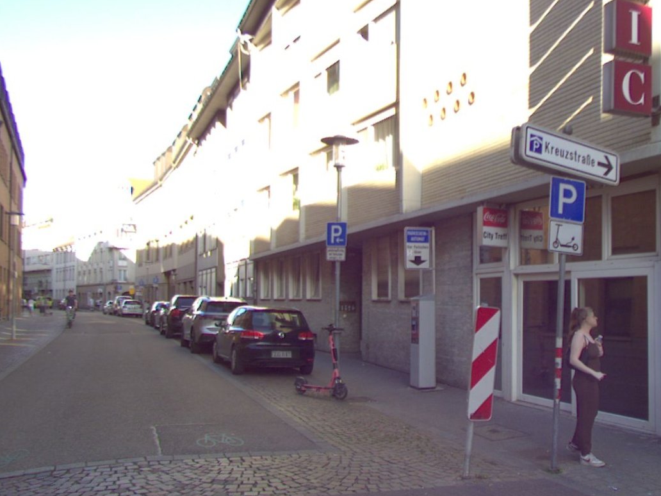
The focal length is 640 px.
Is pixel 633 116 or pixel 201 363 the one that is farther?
pixel 201 363

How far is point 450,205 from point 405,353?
4128 millimetres

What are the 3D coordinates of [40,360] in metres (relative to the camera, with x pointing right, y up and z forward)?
(-7.07, -2.71, 16.47)

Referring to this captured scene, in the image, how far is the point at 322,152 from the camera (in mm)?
18872

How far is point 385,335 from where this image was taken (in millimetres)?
14916

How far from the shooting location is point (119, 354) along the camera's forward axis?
1764cm

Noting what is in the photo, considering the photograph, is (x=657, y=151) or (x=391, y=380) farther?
(x=391, y=380)

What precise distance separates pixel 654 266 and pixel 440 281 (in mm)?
4873

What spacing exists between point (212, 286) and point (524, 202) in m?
28.7

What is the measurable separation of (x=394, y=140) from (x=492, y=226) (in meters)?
5.69

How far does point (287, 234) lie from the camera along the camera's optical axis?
21727 millimetres

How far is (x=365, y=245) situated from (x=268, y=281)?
33.1ft

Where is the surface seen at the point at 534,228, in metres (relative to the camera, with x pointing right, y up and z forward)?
(3.28, 0.31, 9.96)

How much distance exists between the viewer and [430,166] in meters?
12.2

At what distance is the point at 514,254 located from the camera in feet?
32.1

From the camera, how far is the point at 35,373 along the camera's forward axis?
13.5 meters

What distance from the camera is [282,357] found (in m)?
13.4

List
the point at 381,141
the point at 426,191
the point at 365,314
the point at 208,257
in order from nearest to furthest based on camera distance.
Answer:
1. the point at 426,191
2. the point at 381,141
3. the point at 365,314
4. the point at 208,257

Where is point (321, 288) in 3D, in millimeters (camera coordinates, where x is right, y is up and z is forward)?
(-238, -1213, 19693)

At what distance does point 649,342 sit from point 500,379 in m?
3.22

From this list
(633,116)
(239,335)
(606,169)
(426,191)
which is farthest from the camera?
(239,335)

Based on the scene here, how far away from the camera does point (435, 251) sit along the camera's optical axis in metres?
11.5

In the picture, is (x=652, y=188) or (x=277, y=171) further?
(x=277, y=171)
